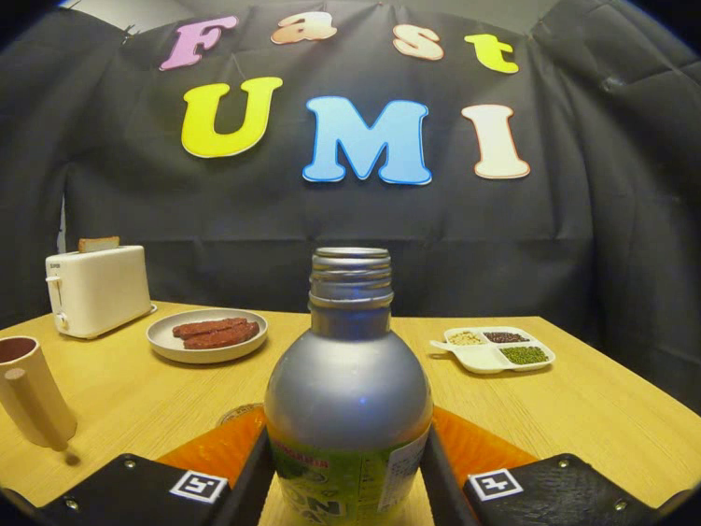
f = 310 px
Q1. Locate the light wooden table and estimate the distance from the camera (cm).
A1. (x=586, y=405), 21 centimeters

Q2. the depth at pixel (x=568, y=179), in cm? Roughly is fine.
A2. 65 centimeters.

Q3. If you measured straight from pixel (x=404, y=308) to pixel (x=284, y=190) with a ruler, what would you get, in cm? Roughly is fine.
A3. 42 centimeters.

